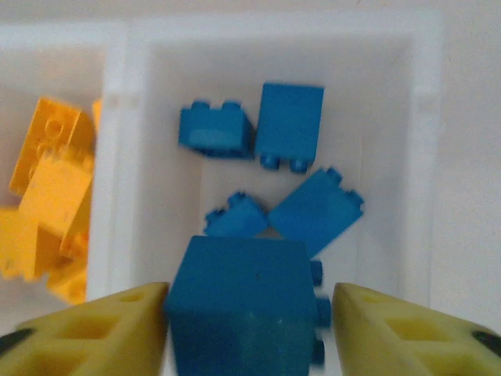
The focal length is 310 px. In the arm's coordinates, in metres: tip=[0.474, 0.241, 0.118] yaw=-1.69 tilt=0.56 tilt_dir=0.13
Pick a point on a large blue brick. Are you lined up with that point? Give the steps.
Large blue brick: at (243, 305)
Where the gripper would land: (253, 298)
Gap right in the image ≈ 0.001 m
Gap up in the image ≈ 0.003 m
Image right, in the arm's axes = (cos(yaw), sin(yaw)) = (cos(-1.69), sin(-1.69)) = (-0.119, -0.993)
Image up, in the arm's axes = (-sin(yaw), cos(yaw)) = (0.993, -0.119)
Move = gap right × image right + gap up × image up = 0.001 × (-0.119, -0.993) + 0.003 × (0.993, -0.119) = (0.003, -0.001) m
Goal = tip + move = (0.474, 0.241) + (0.003, -0.001) = (0.477, 0.240) m
Distance to move = √(0.003² + (-0.001)²) = 0.003 m
Lined up (within 0.02 m)? 0.003 < 0.02, so yes
